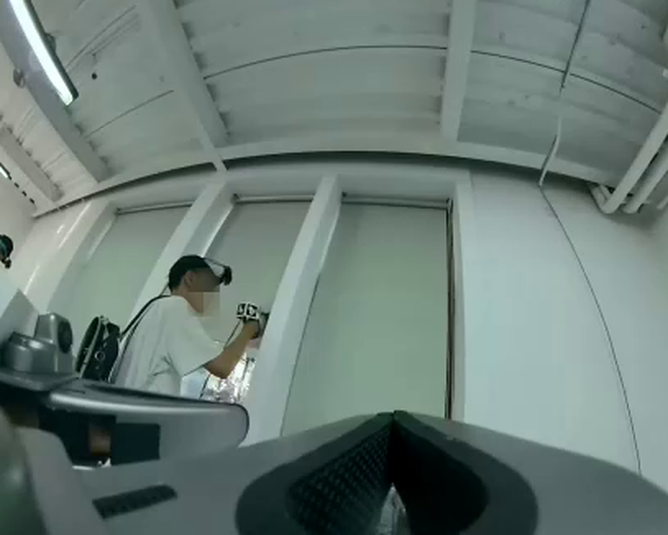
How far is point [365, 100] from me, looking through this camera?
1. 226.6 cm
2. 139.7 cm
2. 139.7 cm
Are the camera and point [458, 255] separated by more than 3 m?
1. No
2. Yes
1. No
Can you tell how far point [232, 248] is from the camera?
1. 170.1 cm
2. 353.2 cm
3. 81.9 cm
1. 170.1 cm
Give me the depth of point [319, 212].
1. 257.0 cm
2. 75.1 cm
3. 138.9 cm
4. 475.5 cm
3. 138.9 cm
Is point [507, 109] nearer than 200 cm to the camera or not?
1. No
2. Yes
2. Yes
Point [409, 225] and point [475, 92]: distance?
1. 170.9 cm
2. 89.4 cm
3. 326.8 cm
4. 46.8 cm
2. 89.4 cm
